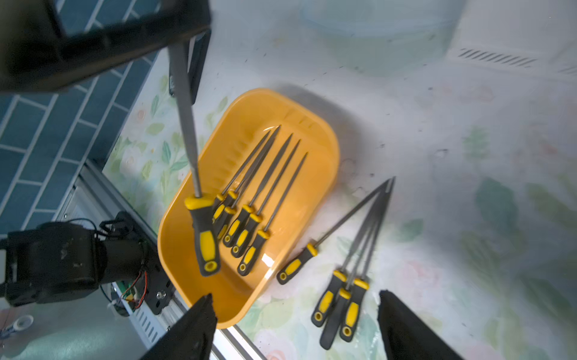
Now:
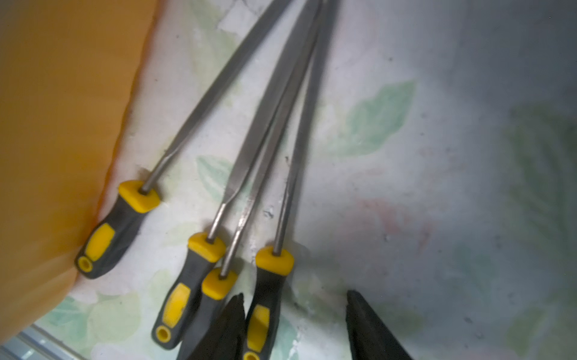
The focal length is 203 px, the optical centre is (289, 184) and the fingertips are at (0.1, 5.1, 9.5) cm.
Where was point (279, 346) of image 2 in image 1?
[365, 332]
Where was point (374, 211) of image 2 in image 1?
[412, 265]
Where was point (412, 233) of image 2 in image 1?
[430, 276]
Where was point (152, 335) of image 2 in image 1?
[312, 317]
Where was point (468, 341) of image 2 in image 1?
[466, 337]
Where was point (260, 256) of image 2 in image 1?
[356, 280]
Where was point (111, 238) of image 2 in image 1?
[298, 265]
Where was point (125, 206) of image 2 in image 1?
[308, 252]
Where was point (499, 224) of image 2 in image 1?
[466, 275]
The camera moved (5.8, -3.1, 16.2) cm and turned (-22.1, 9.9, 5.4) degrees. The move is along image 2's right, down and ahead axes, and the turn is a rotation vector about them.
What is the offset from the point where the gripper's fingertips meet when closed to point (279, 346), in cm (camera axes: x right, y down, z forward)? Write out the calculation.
Match in image 1: (365, 332)
Lens distortion: small
Corrected for the turn = (365, 332) rotated by (22.1, -9.9, -5.4) degrees = (326, 226)
Parallax in y = 226 − 346 = -120 px
Pixels from centre = 226 − 184 = 42 px
Depth = (focal length × move down − pixels from centre × move ahead) ÷ parallax = (203 × (-3.1) − 42 × 16.2) ÷ (-120) = (-629.3 − 680.4) ÷ (-120) = -1309.7 ÷ (-120) = 10.9 cm
Right of the camera ≈ -0.5 cm
Down from the camera ≈ 8.1 cm
From the fingertips = (right, down, depth) − fingertips = (-0.5, 8.1, 10.9) − (0.1, 5.1, 9.5) = (-0.6, 3.0, 1.4) cm
Between the fingers? no
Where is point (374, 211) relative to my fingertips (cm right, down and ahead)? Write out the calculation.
Match in image 1: (412, 265)
Lens distortion: small, but non-square pixels can throw off triangulation
Depth by eye ≈ 8.6 cm
Right of the camera = (x − centre x) × depth ÷ focal length = (374 − 289) × 8.6 ÷ 203 = 3.6 cm
Down from the camera = (y − centre y) × depth ÷ focal length = (211 − 184) × 8.6 ÷ 203 = 1.1 cm
From the fingertips = (right, down, depth) − fingertips = (3.6, 1.1, 8.6) − (0.1, 5.1, 9.5) = (3.5, -4.0, -0.9) cm
Between the fingers? no
